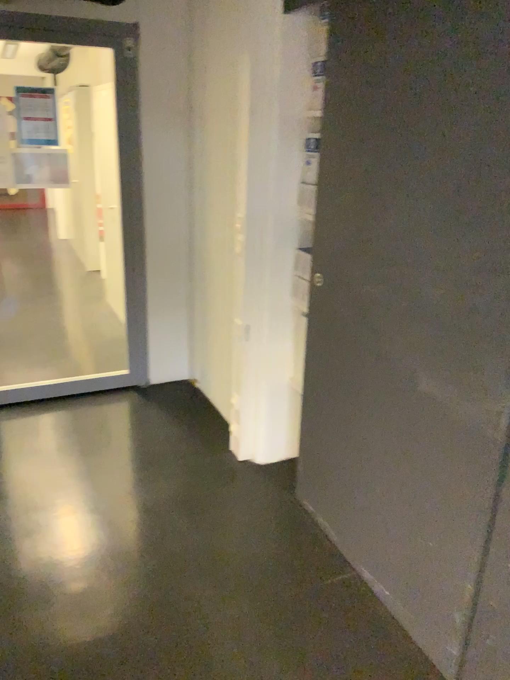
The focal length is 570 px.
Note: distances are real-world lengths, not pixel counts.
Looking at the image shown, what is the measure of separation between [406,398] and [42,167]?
237cm

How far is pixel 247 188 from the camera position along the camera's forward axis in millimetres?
2434

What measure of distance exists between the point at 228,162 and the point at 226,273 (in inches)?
22.3

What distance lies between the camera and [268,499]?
2.59 metres

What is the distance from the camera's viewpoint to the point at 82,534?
2311 mm

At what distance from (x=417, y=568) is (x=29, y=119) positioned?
2.80 m

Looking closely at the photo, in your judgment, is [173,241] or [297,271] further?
[173,241]

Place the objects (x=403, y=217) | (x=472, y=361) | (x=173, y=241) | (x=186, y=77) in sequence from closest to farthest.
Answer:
(x=472, y=361)
(x=403, y=217)
(x=186, y=77)
(x=173, y=241)

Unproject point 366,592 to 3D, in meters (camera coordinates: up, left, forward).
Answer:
(-0.95, -0.41, 2.06)

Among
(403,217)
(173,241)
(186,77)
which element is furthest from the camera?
(173,241)

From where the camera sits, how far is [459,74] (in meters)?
1.44

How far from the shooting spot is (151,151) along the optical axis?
3.25 m

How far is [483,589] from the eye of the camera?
5.20 ft

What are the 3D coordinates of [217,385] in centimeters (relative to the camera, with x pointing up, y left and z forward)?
(-31, 21, 329)

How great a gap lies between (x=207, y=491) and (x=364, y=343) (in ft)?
3.75

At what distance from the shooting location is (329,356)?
2.19m

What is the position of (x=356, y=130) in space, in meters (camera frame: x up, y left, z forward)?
(0.67, -0.34, 1.87)

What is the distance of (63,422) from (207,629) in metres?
1.67

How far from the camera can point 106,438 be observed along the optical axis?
3.05m

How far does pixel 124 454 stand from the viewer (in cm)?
290

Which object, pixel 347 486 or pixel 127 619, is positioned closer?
pixel 127 619

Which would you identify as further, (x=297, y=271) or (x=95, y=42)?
(x=95, y=42)

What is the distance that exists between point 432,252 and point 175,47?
224 centimetres
